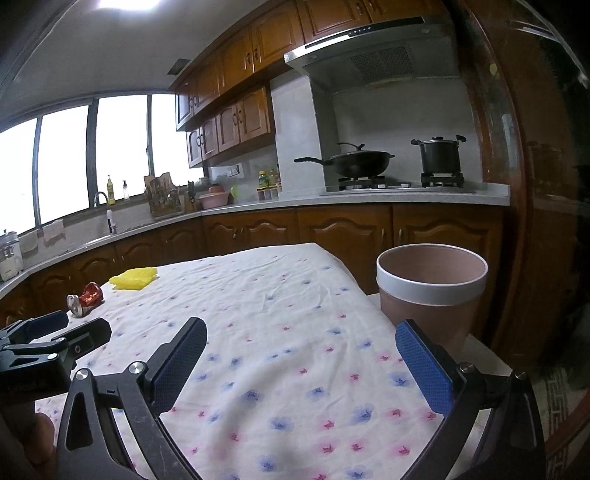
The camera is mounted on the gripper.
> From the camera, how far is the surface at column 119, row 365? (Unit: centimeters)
I'd say 18.9cm.
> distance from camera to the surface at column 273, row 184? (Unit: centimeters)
Somewhere near 175.0cm.
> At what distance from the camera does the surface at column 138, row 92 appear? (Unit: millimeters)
Depth: 1479mm.
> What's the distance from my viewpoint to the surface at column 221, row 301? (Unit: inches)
That's 14.0in.
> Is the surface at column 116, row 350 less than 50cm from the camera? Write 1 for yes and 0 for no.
1
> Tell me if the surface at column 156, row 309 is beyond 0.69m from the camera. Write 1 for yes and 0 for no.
0
